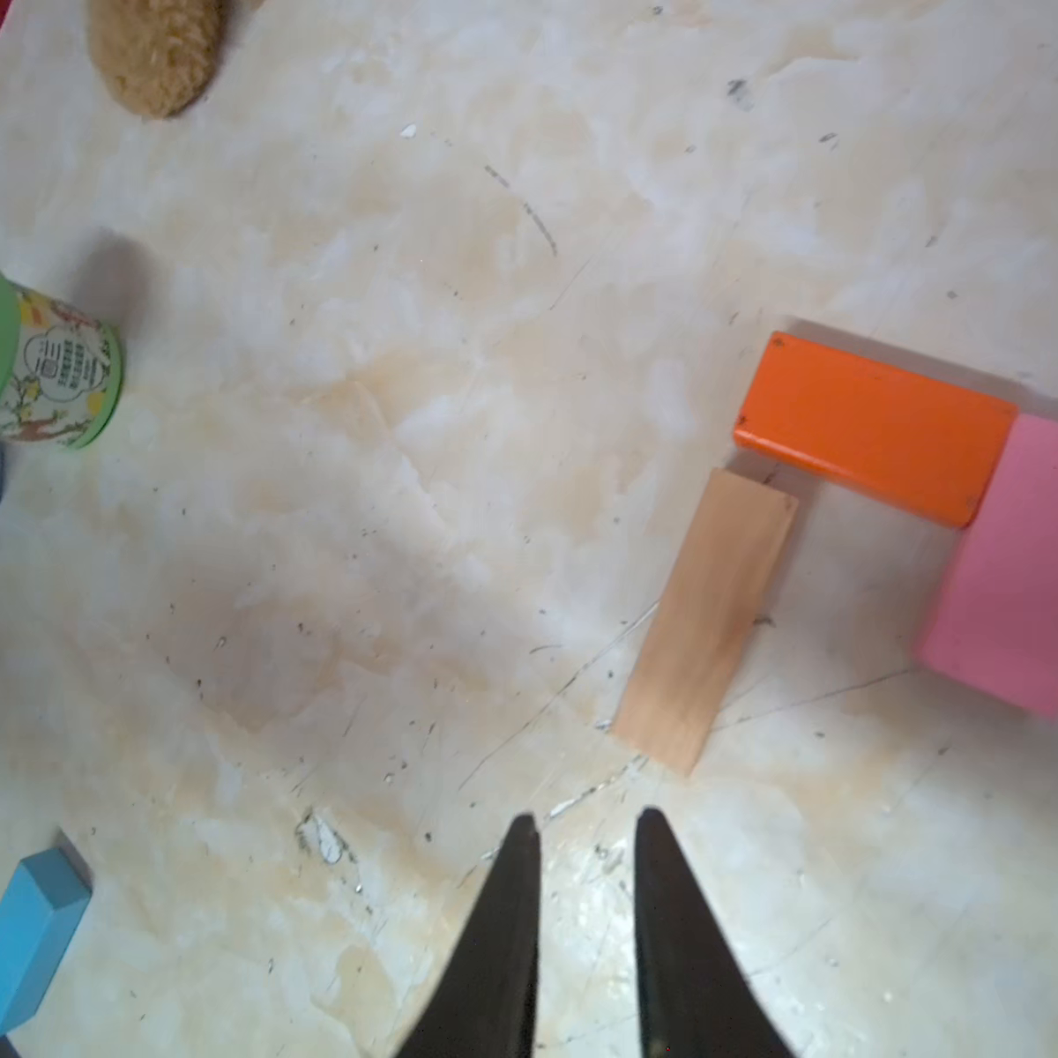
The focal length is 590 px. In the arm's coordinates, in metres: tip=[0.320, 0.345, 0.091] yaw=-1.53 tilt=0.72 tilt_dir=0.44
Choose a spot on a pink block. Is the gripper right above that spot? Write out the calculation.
Pink block: at (1039, 560)
Where the gripper would land: (661, 772)
Offset right in the image: about 0.088 m
Offset up in the image: about 0.049 m
Image right, in the arm's axes = (cos(yaw), sin(yaw)) = (cos(-1.53), sin(-1.53)) = (0.041, -0.999)
Image up, in the arm's axes = (-sin(yaw), cos(yaw)) = (0.999, 0.041)
Move = offset right * image right + offset up * image up = 0.088 * (0.041, -0.999) + 0.049 * (0.999, 0.041) = (0.053, -0.086) m
Target = tip + move = (0.320, 0.345) + (0.053, -0.086) = (0.373, 0.259) m
Length of the move = sqrt(0.053^2 + (-0.086)^2) = 0.101 m
Lined up (within 0.02 m)? 0.101 >= 0.02, so no
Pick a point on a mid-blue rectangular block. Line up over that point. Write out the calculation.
Mid-blue rectangular block: at (45, 901)
Where the gripper would land: (661, 772)
Offset right in the image: about -0.247 m
Offset up in the image: about -0.063 m
Image right, in the arm's axes = (cos(yaw), sin(yaw)) = (cos(-1.53), sin(-1.53)) = (0.041, -0.999)
Image up, in the arm's axes = (-sin(yaw), cos(yaw)) = (0.999, 0.041)
Move = offset right * image right + offset up * image up = -0.247 * (0.041, -0.999) + (-0.063) * (0.999, 0.041) = (-0.073, 0.244) m
Target = tip + move = (0.320, 0.345) + (-0.073, 0.244) = (0.247, 0.589) m
Length of the move = sqrt((-0.073)^2 + 0.244^2) = 0.255 m
Lined up already (within 0.02 m)? 0.255 >= 0.02, so no
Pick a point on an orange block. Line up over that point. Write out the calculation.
Orange block: at (903, 435)
Where the gripper would land: (661, 772)
Offset right in the image: about 0.063 m
Offset up in the image: about 0.078 m
Image right, in the arm's axes = (cos(yaw), sin(yaw)) = (cos(-1.53), sin(-1.53)) = (0.041, -0.999)
Image up, in the arm's axes = (-sin(yaw), cos(yaw)) = (0.999, 0.041)
Move = offset right * image right + offset up * image up = 0.063 * (0.041, -0.999) + 0.078 * (0.999, 0.041) = (0.081, -0.060) m
Target = tip + move = (0.320, 0.345) + (0.081, -0.060) = (0.401, 0.285) m
Length of the move = sqrt(0.081^2 + (-0.060)^2) = 0.101 m
Lined up already (within 0.02 m)? 0.101 >= 0.02, so no
